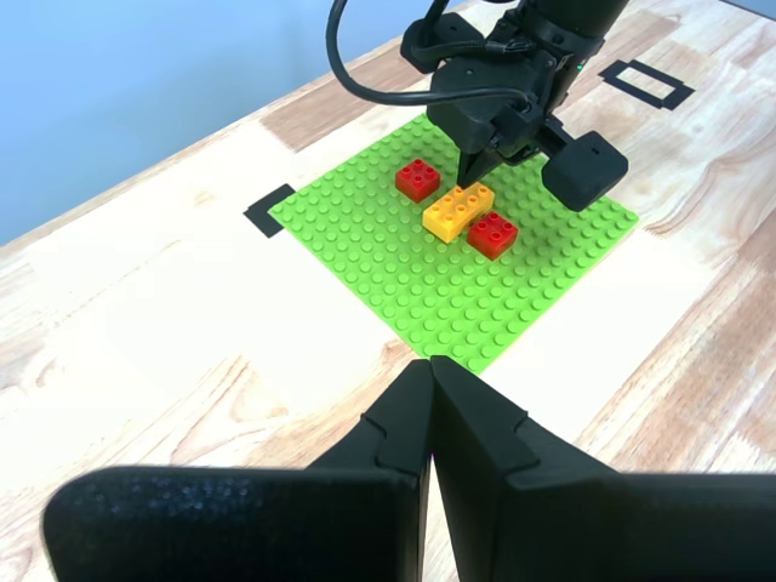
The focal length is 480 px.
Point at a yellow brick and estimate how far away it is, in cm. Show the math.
Pixel: (458, 206)
Edge pixels: (431, 231), (484, 187)
Span in pixels = √((484 - 431)² + (231 - 187)²) = 69 px
Actual span ≈ 6.6 cm
Distance = focal length × actual span / span in pixels = 480 × 6.6 / 69 = 45.9 cm
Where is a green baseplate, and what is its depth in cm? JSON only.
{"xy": [456, 303], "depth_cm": 39.9}
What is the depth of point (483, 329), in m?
0.385
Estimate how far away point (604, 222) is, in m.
0.449
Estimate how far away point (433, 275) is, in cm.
41.7
